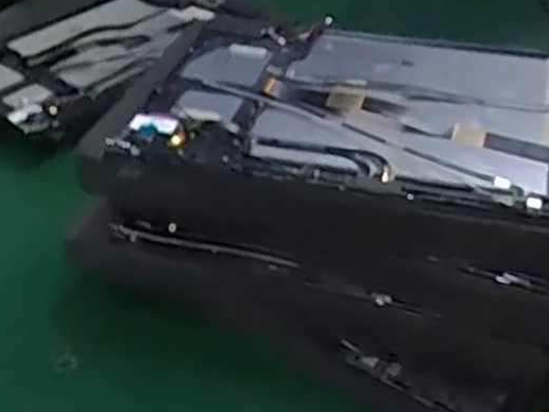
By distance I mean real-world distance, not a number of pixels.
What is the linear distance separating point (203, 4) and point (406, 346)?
424mm

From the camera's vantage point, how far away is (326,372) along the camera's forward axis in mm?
394

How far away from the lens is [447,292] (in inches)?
13.95

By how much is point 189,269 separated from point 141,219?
0.116ft

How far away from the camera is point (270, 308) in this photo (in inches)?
15.58

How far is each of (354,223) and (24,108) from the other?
0.32 metres

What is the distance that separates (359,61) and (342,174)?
0.342 ft

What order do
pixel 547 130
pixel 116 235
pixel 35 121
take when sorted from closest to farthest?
pixel 547 130
pixel 116 235
pixel 35 121

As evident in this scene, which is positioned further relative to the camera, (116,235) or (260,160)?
(116,235)

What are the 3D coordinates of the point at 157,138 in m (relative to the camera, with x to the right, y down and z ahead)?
(-0.054, -0.031, 0.380)

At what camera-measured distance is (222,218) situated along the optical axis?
1.244ft

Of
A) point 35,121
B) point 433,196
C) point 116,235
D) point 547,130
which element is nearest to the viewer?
point 433,196

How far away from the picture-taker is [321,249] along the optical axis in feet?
1.22

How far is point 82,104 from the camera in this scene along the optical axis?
22.64 inches

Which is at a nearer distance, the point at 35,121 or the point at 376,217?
the point at 376,217

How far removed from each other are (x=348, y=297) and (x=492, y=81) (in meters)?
0.14

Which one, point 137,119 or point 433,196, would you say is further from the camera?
point 137,119

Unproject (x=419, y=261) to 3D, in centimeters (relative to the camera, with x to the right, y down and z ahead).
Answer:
(6.4, 2.4, 35.3)

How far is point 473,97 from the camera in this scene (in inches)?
15.90

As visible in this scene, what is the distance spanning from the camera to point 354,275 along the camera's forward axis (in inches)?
14.68

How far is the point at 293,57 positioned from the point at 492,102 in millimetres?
111

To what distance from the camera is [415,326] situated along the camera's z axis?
37.0cm

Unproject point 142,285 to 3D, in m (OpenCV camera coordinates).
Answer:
(-0.067, 0.040, 0.418)
